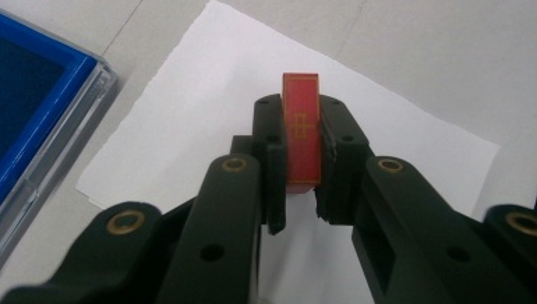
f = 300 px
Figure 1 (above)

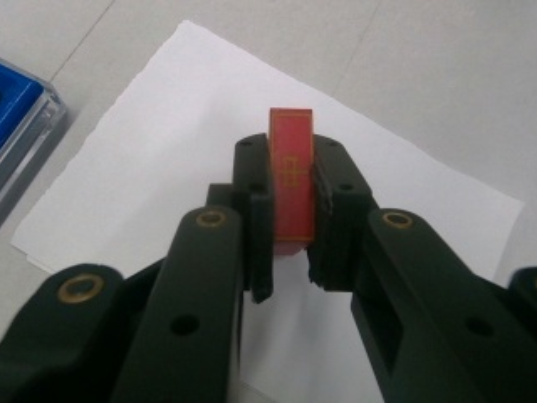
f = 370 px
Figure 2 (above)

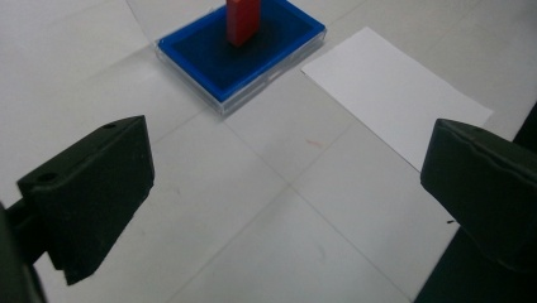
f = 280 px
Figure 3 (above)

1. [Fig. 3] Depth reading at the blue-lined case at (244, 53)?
0.24 m
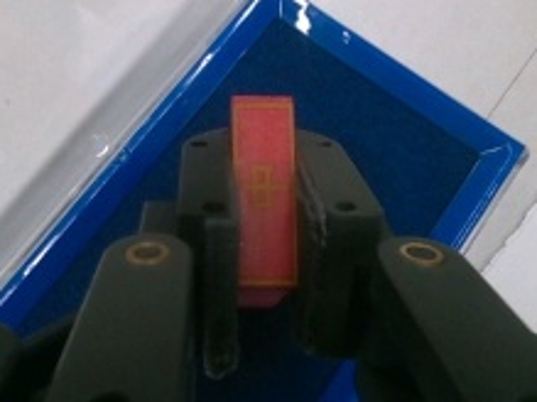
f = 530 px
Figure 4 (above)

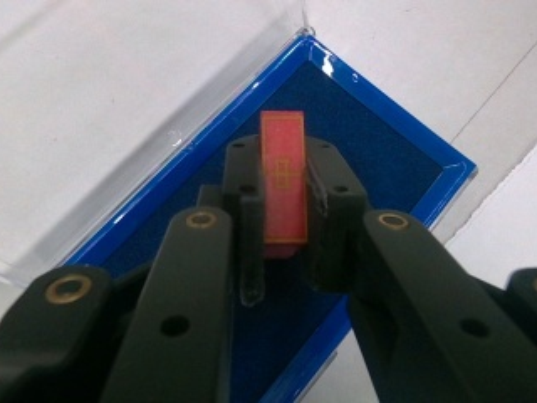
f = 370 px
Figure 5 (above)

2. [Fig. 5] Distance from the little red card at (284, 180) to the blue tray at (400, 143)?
0.06 m
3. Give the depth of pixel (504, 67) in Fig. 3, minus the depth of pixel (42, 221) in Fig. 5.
0.15 m
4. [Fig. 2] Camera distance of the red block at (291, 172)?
0.10 m
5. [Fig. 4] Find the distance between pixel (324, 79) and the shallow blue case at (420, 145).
0.03 m
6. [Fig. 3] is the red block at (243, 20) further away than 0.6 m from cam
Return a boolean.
False
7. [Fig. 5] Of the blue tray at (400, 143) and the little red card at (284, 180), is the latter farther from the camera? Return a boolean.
False
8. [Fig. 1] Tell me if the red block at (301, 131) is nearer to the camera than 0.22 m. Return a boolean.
True
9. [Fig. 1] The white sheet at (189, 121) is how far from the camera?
0.13 m
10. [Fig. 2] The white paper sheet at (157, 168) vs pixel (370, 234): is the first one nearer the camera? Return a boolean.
False
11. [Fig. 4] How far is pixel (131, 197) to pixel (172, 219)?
0.04 m
